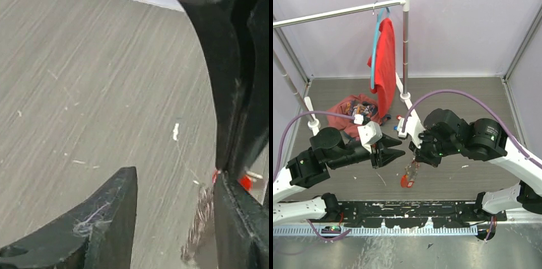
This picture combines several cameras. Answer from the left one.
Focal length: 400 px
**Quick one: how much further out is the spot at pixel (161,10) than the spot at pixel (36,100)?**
11.8 cm

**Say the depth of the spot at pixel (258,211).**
9.9 cm

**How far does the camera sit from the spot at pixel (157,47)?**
71.5 cm

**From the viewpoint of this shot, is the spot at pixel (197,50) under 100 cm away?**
Yes

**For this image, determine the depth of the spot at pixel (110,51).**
71.6 cm

